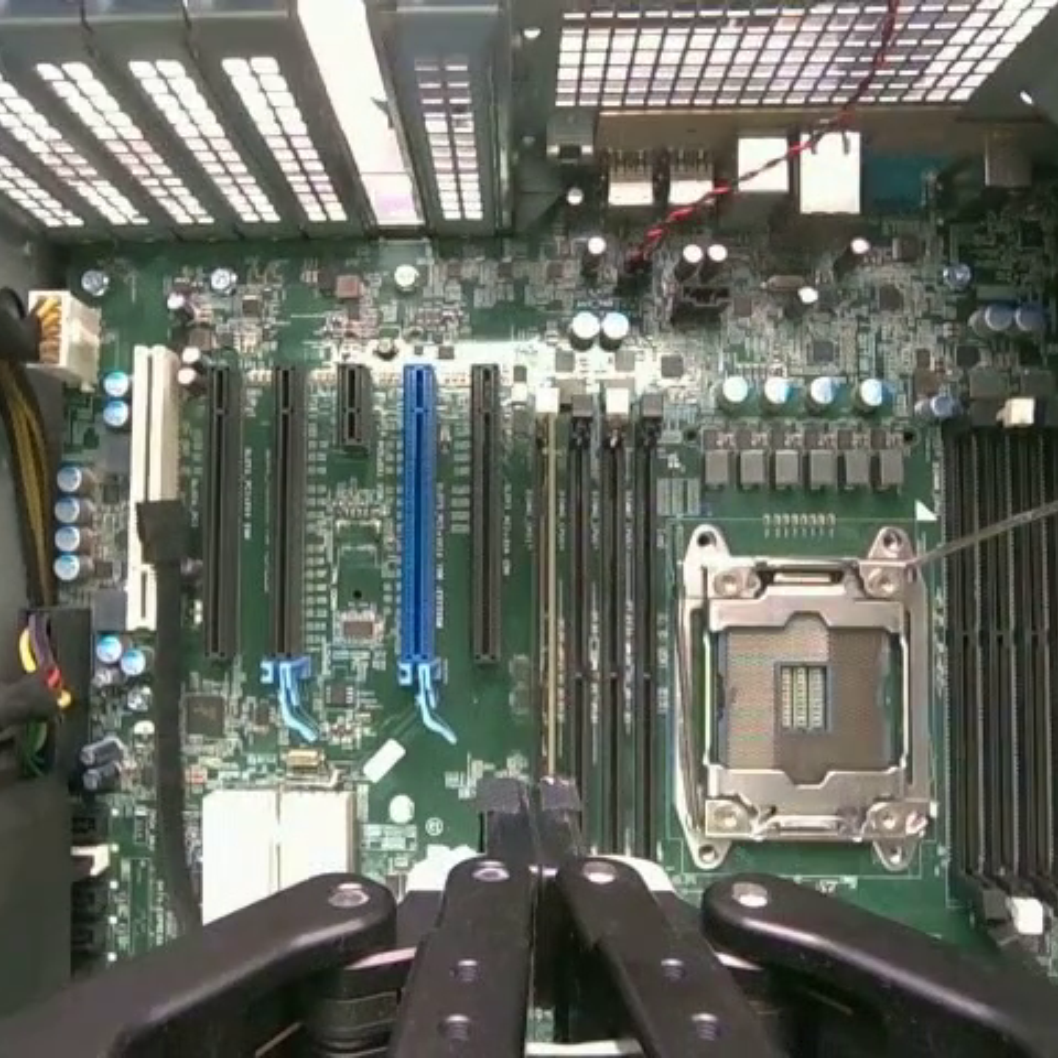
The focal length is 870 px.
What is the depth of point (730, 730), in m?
0.26
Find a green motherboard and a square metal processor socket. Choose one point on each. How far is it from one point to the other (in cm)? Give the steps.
Green motherboard: at (510, 331), depth ≈ 27.2 cm
Square metal processor socket: at (807, 693), depth ≈ 26.2 cm
Difference in the image plane ≈ 14.3 cm
Depth difference = 27.2 − 26.2 = 1.0 cm
Total distance = √(difference in the image plane² + depth difference²) = √(14.3² + 1.0²) = 14.3 cm
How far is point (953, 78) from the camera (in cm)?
22.2
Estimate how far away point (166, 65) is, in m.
0.18
